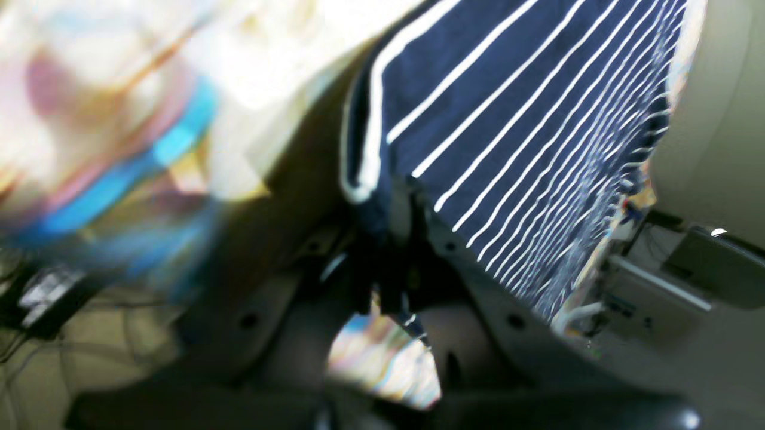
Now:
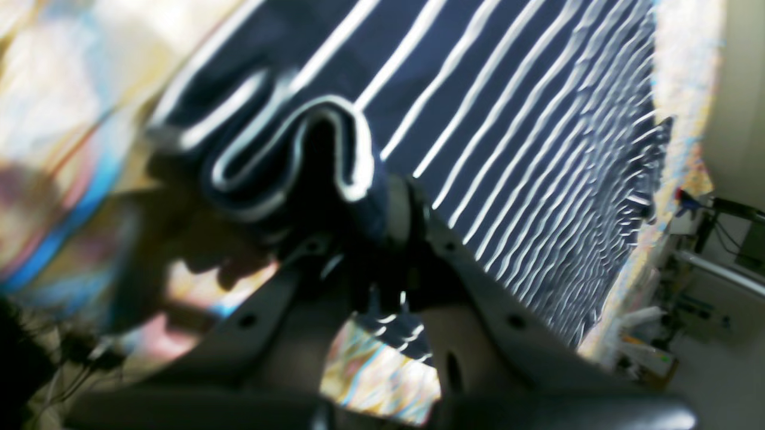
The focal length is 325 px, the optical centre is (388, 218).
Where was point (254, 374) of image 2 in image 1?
on the gripper
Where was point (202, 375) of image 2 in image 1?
on the gripper
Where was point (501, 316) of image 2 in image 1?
on the gripper
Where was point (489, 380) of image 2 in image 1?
on the gripper
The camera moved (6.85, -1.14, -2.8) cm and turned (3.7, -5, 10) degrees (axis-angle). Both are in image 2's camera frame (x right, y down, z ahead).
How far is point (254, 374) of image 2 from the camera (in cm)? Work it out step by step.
Same point in image 1: it moves with the camera, so can't triangulate
Depth: about 5.3 cm
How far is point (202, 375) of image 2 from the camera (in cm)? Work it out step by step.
Same point in image 1: it moves with the camera, so can't triangulate
Depth: about 5.2 cm
